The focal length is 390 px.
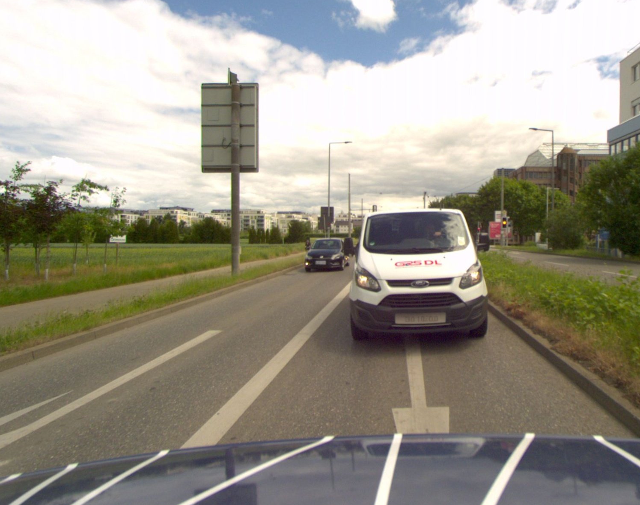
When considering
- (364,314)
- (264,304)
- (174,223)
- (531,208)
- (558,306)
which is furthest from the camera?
(174,223)

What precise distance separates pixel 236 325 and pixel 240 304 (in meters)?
2.50

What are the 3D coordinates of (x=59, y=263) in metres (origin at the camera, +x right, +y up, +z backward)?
(-18.22, -0.70, -33.05)

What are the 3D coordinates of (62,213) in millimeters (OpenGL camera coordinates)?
(-11823, 1908, -21539)

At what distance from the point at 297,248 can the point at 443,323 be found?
48809 mm

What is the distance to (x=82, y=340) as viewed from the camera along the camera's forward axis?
272 inches

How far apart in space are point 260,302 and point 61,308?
7404 millimetres

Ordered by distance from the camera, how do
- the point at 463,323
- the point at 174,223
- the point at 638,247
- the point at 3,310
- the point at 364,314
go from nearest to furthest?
the point at 463,323 < the point at 364,314 < the point at 3,310 < the point at 638,247 < the point at 174,223

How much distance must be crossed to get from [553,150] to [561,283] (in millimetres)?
25152

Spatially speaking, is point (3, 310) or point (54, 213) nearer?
point (3, 310)

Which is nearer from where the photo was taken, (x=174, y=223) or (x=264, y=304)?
(x=264, y=304)

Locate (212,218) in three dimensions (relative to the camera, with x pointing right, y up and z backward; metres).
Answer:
(-18.81, 6.37, -78.36)

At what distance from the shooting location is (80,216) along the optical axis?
23503mm

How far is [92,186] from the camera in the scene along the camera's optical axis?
82.6 ft

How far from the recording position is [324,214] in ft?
121

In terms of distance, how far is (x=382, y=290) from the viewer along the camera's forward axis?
4.83 meters

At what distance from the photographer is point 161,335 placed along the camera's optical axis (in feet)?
25.0

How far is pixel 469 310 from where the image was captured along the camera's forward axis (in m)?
4.66

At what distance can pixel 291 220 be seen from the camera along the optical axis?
74.6 metres

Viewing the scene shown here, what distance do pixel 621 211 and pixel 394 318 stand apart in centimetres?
1878

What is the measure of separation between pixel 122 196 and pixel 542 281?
22687 mm

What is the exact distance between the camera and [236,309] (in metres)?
9.81

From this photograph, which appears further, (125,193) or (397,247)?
(125,193)
